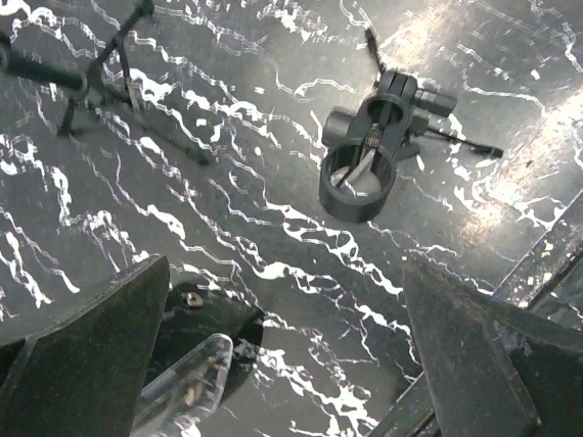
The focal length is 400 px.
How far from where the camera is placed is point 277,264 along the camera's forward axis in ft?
1.344

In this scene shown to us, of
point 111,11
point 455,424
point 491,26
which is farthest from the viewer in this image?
point 111,11

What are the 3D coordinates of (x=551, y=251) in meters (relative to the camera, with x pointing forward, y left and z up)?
(0.355, -0.233, -0.030)

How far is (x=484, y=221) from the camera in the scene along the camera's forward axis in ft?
1.179

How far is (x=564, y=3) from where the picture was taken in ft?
1.073

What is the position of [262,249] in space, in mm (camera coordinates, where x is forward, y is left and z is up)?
(412, 30, -32)

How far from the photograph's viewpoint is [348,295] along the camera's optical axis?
39.6 centimetres

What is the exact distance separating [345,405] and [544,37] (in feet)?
1.267

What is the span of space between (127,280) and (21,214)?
1.515ft

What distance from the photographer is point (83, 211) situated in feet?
1.505

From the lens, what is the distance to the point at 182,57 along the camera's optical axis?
0.411 m

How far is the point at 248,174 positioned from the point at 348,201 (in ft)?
0.868

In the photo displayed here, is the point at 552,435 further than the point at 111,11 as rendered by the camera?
No

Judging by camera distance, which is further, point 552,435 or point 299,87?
point 299,87

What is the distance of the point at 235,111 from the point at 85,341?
0.342 metres

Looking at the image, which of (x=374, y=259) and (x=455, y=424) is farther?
(x=374, y=259)

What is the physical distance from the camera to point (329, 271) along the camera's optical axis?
0.398 meters

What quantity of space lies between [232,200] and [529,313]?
13.57 inches

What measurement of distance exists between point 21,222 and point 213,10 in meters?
0.338

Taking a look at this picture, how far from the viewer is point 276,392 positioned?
425 mm

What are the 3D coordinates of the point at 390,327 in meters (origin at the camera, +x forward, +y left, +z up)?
(0.389, -0.096, -0.106)

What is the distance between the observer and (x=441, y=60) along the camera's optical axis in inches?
13.93

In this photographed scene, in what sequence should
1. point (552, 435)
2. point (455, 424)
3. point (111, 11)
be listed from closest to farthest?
point (552, 435) → point (455, 424) → point (111, 11)
